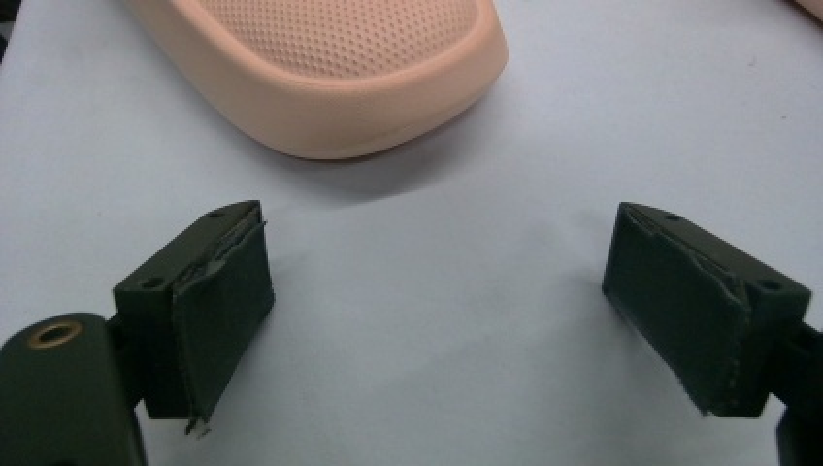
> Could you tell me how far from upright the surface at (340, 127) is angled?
18°.
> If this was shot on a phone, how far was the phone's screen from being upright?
58°.
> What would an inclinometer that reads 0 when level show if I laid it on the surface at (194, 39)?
70°.
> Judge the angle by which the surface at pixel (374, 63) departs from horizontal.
28°.
